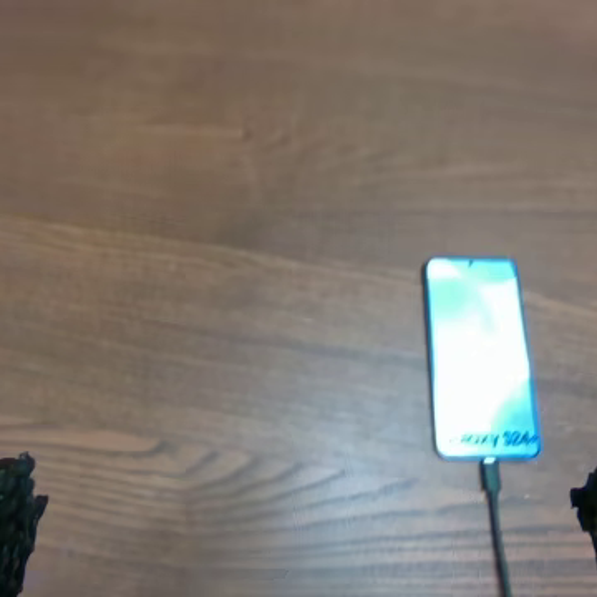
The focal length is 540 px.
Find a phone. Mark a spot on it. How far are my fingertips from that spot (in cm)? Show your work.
Where the fingertips would meet: pixel (288, 490), depth ≈ 9.5 cm
Phone: pixel (485, 413), depth ≈ 39.7 cm
Ahead = object depth - fingertip depth = 39.7 - 9.5 = 30.2 cm
Right of the fingertips ≈ 14.2 cm
Down from the fingertips ≈ 5.0 cm
Straight-line distance = sqrt(ahead^2 + right^2 + down^2) = sqrt(30.2^2 + 14.2^2 + 5.0^2) = 33.7 cm
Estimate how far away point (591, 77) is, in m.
0.53
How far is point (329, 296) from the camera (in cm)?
43.7
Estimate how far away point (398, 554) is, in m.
0.37
